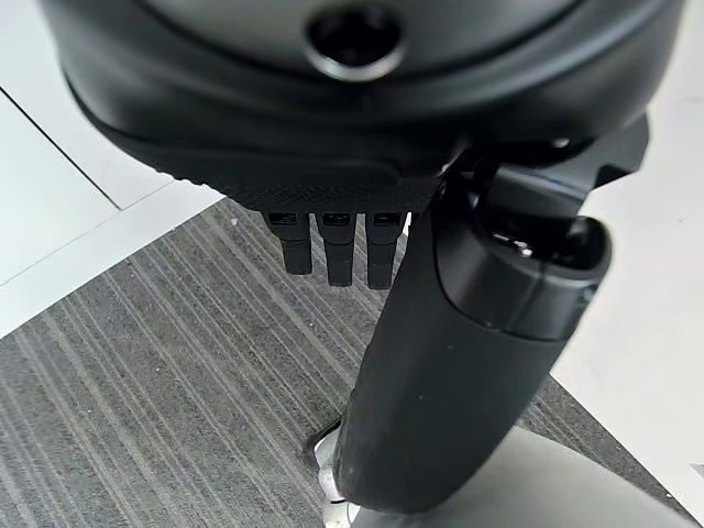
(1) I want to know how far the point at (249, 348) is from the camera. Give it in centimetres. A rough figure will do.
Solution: Around 54 centimetres.
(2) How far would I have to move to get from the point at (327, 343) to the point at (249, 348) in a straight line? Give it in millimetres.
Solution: It's about 127 millimetres.
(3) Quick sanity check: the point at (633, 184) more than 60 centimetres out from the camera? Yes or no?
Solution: no
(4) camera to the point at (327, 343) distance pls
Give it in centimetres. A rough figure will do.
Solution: Around 55 centimetres.
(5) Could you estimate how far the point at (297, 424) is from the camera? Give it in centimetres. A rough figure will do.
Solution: 51 centimetres.
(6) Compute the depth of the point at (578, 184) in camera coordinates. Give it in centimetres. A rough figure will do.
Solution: 6 centimetres, roughly.
